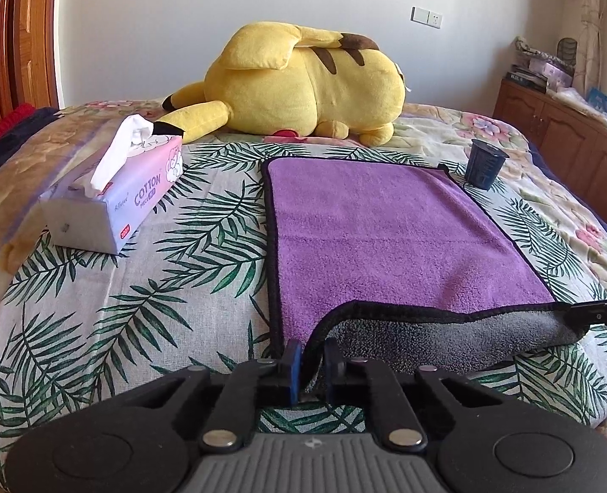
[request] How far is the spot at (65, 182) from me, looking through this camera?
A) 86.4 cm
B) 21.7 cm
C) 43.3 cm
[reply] B
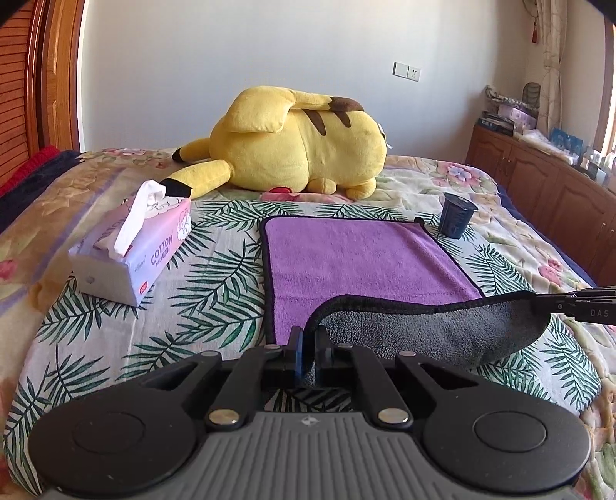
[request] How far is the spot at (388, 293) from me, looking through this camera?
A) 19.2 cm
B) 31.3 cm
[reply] B
